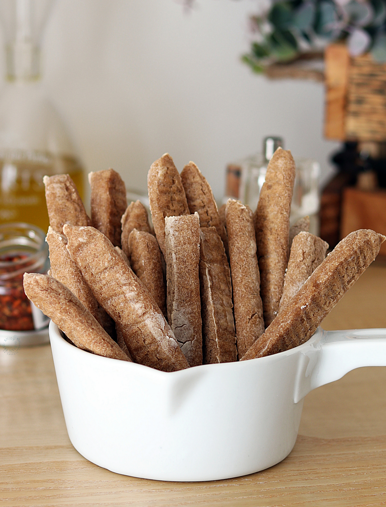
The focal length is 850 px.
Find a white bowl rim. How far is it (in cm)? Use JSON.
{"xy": [233, 363], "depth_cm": 35.4}
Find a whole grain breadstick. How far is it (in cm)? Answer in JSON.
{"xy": [274, 229], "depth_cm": 40.9}
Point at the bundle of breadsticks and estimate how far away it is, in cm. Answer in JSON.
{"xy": [188, 269], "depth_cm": 38.4}
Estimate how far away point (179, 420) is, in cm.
35.8
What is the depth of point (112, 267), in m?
0.365
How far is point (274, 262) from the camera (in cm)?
40.8
